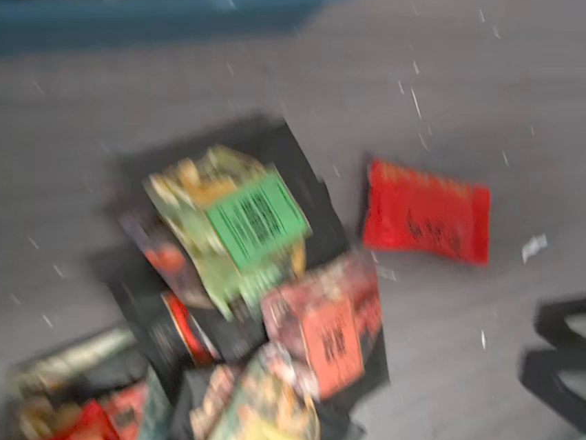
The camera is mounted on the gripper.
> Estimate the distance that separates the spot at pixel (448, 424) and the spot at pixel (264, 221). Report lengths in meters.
approx 0.197 meters
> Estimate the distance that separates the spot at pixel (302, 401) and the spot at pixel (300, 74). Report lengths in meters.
approx 0.188 meters
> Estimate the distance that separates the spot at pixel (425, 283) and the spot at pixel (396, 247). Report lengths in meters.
approx 0.042 meters
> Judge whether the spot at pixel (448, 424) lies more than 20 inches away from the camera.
nope
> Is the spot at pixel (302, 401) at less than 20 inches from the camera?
yep
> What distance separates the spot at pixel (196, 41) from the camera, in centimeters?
27.8 centimeters.
